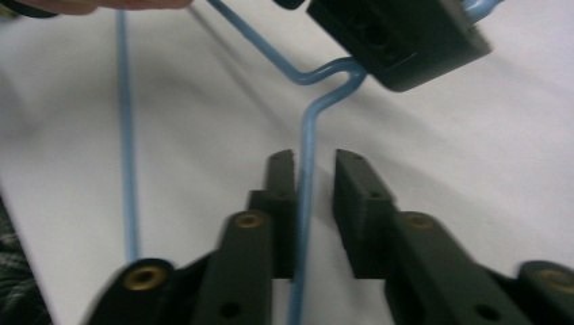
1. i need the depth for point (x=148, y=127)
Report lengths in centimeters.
Roughly 15.2 centimeters
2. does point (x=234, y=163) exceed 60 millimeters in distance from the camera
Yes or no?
Yes
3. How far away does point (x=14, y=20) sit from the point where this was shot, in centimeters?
Roughly 20.1 centimeters
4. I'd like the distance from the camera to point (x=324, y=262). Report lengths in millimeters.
Roughly 114 millimeters
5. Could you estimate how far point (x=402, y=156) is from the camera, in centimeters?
Roughly 12.0 centimeters
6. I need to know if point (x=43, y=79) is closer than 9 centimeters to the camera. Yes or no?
No
